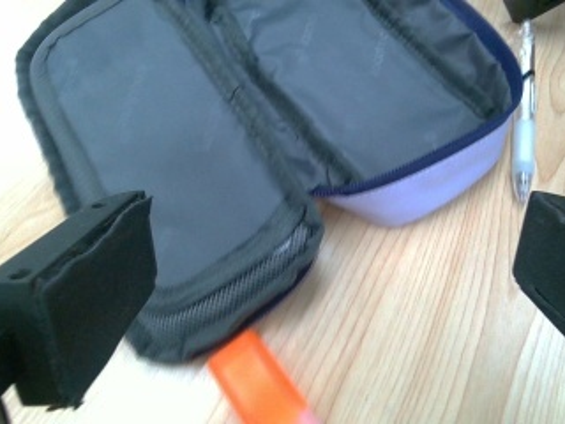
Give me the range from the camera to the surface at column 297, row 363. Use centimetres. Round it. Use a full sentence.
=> The photo places the surface at column 297, row 363 at a depth of 17cm.
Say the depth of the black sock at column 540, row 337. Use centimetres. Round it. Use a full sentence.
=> I can't tell, because I don't see any black sock.
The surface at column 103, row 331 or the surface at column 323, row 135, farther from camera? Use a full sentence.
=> Between the surface at column 323, row 135 and the surface at column 103, row 331, the one that lies farther from the camera is the surface at column 323, row 135.
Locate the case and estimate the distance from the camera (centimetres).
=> column 202, row 113, 20cm
